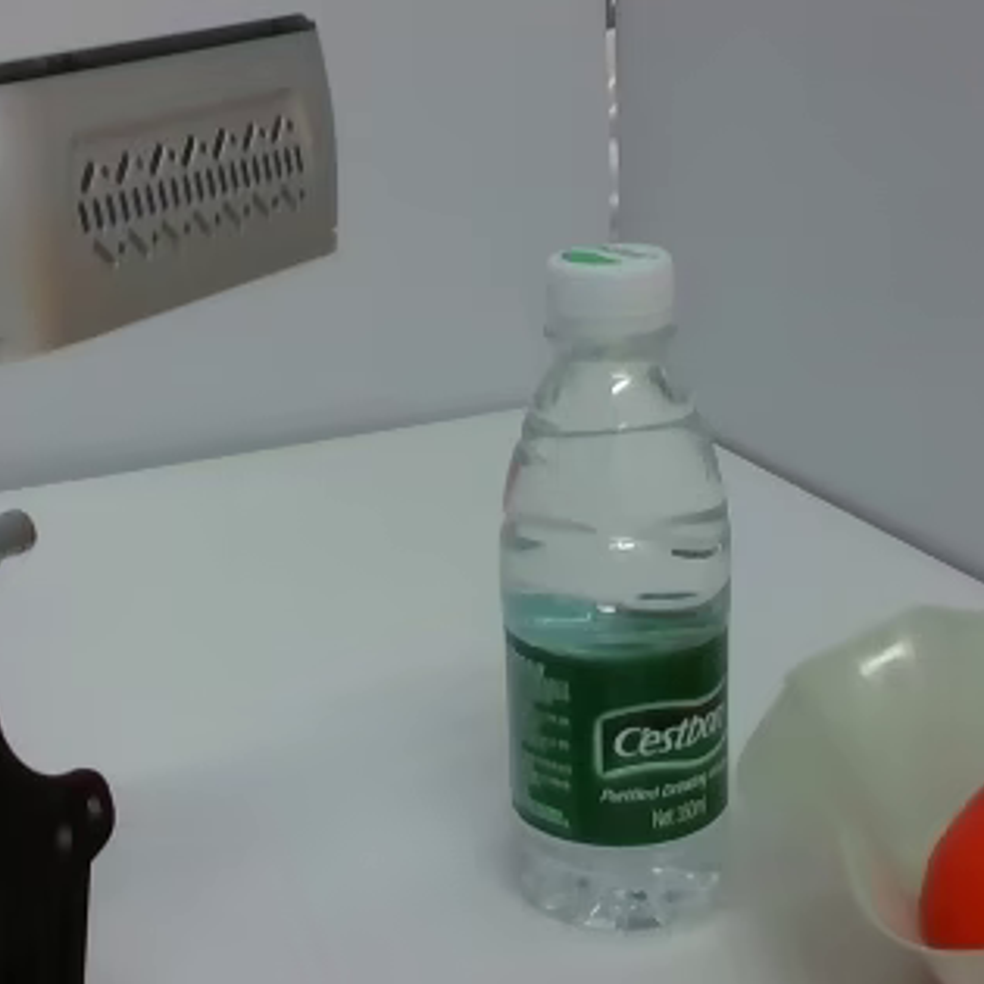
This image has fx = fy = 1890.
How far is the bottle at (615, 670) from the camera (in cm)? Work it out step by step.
Actual span ≈ 17.9 cm
Endpoints: (615, 248), (615, 929)
Span in pixels = 929 - 248 = 681 px
Distance from the camera = focal length × actual span / span in pixels = 1890 × 17.9 / 681 = 49.7 cm
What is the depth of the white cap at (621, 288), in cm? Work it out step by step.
Actual span ≈ 2.9 cm
Endpoints: (551, 288), (673, 288)
Span in pixels = 673 - 551 = 122 px
Distance from the camera = focal length × actual span / span in pixels = 1890 × 2.9 / 122 = 44.9 cm
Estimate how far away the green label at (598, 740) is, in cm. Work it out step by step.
Actual span ≈ 5.5 cm
Endpoints: (513, 740), (726, 740)
Span in pixels = 726 - 513 = 213 px
Distance from the camera = focal length × actual span / span in pixels = 1890 × 5.5 / 213 = 48.8 cm
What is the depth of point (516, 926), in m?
0.51
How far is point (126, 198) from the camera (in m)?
0.31
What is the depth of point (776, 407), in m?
0.84
